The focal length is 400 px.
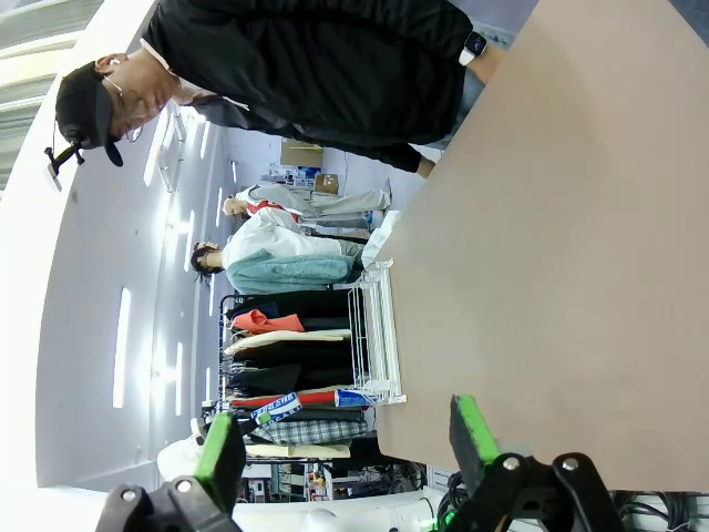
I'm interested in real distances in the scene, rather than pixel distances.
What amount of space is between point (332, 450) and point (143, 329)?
2.470 m

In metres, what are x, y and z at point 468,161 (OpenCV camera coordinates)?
(0.214, -0.214, 0.722)

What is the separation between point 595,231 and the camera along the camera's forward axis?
0.398 m

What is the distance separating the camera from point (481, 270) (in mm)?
669

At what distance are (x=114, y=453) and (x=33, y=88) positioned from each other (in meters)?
3.184

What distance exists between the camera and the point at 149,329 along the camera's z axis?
11.775 feet

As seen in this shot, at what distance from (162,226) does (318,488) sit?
3.179 meters

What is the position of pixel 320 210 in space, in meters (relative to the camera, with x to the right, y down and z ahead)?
(-0.252, -0.465, 2.891)

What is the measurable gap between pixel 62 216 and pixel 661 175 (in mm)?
3039

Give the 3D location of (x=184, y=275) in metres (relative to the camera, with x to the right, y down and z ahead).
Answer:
(-2.056, 0.018, 4.538)

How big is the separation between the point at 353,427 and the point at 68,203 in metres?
2.450

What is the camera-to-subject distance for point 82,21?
7.822ft

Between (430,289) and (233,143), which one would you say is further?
(233,143)

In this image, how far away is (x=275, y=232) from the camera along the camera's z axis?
1.986 m

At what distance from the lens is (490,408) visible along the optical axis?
24.02 inches

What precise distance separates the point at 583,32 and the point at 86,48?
3.389 metres

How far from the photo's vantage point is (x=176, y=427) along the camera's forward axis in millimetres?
3970

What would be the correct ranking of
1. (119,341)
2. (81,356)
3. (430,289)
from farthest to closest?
(119,341), (81,356), (430,289)

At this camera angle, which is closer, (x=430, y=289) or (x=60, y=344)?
(x=430, y=289)

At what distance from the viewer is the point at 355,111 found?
2.322 ft

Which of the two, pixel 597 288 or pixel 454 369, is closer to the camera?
pixel 597 288

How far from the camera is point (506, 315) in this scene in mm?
584

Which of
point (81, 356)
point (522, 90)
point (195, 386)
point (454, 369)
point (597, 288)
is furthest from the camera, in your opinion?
point (195, 386)
